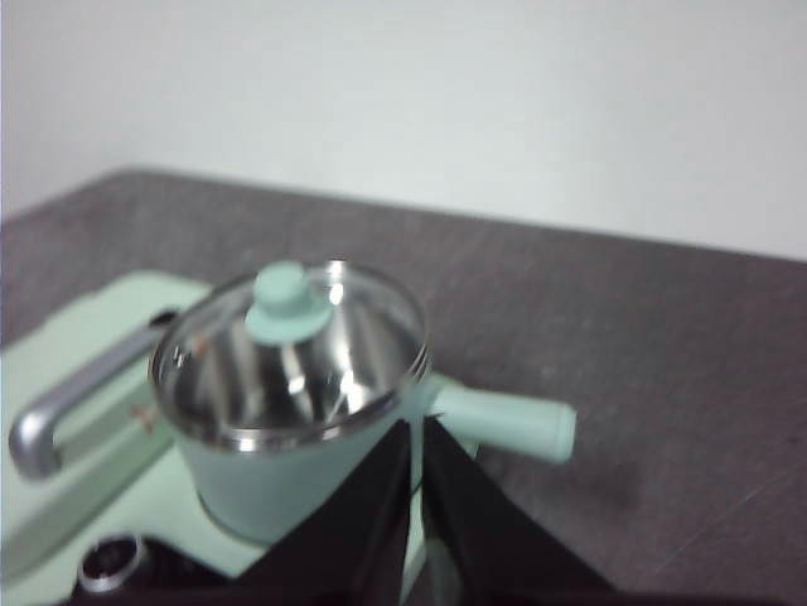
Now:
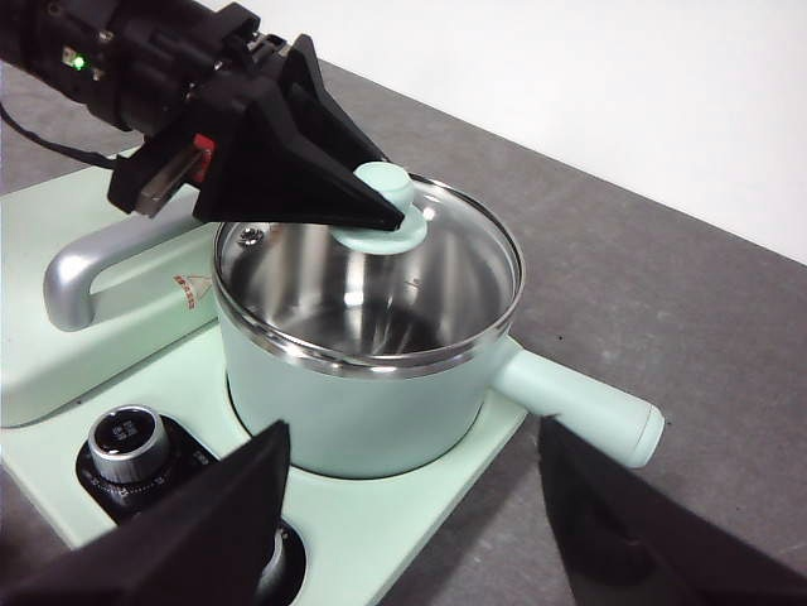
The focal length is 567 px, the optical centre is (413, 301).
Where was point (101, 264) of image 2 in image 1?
[59, 414]
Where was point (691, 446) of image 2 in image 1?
[637, 432]
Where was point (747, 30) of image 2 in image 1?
[585, 66]
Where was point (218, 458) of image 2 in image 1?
[203, 562]
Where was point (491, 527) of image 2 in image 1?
hidden
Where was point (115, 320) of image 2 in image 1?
[82, 462]
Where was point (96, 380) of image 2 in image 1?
[76, 522]
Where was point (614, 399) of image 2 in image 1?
[531, 405]
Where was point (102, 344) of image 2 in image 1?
[74, 486]
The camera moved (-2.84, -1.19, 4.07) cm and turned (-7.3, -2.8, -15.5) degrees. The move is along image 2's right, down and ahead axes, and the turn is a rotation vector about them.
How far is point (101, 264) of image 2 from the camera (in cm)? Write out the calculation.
Match in image 1: (59, 414)
Lens distortion: small
Corrected for the turn = (59, 414) rotated by (7.3, 2.8, 15.5) degrees = (91, 248)
Shift in y = 248 - 264 = -16 px
Pixels from centre = 248 - 301 = -53 px
Depth = (focal length * move down - pixels from centre * move ahead) / shift = (567 * (-1.19) - (-53) * 4.07) / (-16) = (-674.73 - (-215.71)) / (-16) = -459.02 / (-16) = 28.7 cm
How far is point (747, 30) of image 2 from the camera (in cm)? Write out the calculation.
Match in image 1: (585, 66)
Lens distortion: small
Corrected for the turn = (585, 66) rotated by (7.3, 2.8, 15.5) degrees = (698, 36)
Shift in x = 698 - 747 = -49 px
Pixels from centre = 698 - 413 = 285 px
Depth = (focal length * move right - pixels from centre * move ahead) / shift = (567 * (-2.84) - 285 * 4.07) / (-49) = (-1610.28 - 1159.95) / (-49) = -2770.23 / (-49) = 56.5 cm
